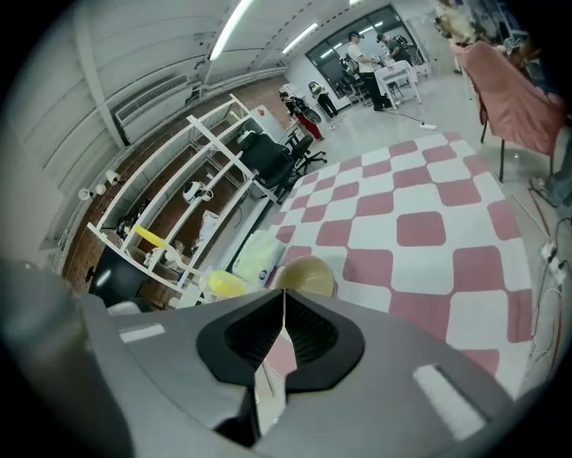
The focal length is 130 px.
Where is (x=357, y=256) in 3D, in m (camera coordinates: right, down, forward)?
(0.134, 0.061, 0.232)

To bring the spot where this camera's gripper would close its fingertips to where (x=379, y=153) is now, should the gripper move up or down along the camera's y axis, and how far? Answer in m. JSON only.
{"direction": "up", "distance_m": 0.277}

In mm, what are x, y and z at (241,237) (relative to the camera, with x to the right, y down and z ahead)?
(-706, 216, 2037)

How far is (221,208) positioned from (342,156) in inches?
88.66

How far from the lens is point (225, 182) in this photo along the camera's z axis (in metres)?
2.375

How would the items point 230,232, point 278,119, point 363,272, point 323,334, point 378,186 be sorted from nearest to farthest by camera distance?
point 323,334 < point 363,272 < point 378,186 < point 230,232 < point 278,119

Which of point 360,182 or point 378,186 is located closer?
point 378,186

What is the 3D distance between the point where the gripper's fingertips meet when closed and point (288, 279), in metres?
0.159

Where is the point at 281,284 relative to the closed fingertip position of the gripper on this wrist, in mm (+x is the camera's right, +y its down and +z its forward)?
(-4, 65, 143)

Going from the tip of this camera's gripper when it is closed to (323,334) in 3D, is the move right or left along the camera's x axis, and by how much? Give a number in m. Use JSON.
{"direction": "right", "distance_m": 0.031}

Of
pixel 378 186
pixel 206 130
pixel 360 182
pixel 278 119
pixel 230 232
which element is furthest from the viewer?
pixel 278 119

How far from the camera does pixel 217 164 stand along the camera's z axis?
2240mm

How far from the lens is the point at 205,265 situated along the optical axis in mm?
2064

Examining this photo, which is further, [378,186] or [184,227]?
[184,227]

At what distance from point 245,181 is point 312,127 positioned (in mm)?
2223

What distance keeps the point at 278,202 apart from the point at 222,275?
1.933 meters

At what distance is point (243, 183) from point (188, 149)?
1224mm

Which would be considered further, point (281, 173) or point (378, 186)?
point (281, 173)

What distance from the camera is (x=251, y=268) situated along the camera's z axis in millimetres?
332

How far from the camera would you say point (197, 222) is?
202.9 cm

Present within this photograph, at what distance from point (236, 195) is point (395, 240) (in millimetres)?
2132

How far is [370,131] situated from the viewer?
1752 millimetres

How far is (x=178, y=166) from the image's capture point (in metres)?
1.823

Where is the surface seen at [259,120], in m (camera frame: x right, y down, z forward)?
(-0.529, -2.012, 2.212)

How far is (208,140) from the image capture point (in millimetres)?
2113

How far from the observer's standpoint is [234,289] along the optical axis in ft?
0.942

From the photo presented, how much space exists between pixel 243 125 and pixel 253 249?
299.1 centimetres
